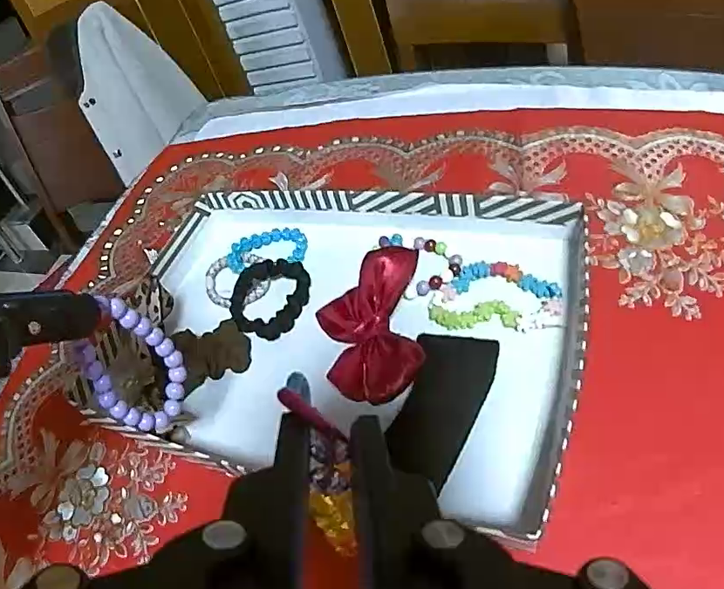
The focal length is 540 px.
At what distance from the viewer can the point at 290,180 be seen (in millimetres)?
512

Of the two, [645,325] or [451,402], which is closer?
[451,402]

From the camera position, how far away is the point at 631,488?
0.25 meters

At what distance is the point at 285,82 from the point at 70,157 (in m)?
0.53

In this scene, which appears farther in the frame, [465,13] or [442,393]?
[465,13]

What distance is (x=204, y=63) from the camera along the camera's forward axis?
45.33 inches

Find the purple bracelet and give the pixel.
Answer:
(136, 368)

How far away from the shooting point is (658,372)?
28.9 centimetres

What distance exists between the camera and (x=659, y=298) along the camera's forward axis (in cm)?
32.1

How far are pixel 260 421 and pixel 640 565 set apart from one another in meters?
0.25

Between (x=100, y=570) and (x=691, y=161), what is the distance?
0.56 metres

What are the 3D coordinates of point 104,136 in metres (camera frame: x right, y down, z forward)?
(-0.524, -0.326, 0.972)

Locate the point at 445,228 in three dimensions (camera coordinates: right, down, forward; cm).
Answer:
(6.4, -5.0, 40.2)

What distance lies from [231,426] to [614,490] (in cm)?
24.1

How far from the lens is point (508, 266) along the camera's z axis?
14.10 inches

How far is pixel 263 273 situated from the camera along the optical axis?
1.316 ft

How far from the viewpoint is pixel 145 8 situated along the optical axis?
993 mm

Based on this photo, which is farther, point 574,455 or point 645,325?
point 645,325
